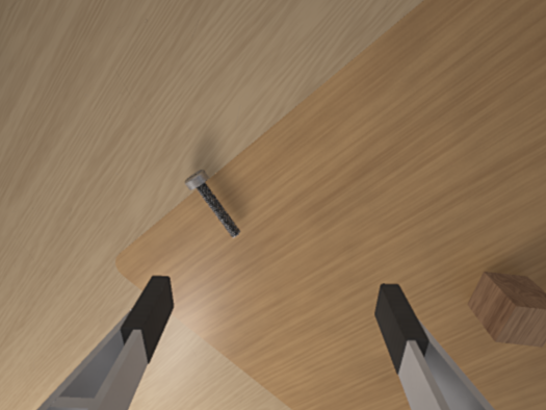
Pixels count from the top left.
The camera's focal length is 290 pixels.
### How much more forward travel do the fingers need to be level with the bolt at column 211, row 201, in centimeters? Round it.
Looking down the gripper's axis, the fingertips are behind the bolt at column 211, row 201 by 7 centimeters.

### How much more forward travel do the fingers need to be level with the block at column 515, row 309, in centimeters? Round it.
Looking down the gripper's axis, the fingertips are behind the block at column 515, row 309 by 4 centimeters.

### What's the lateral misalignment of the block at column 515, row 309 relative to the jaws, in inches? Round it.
The side offset from the fingertips to the block at column 515, row 309 works out to 6 inches right.

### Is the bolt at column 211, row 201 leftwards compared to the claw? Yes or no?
Yes.

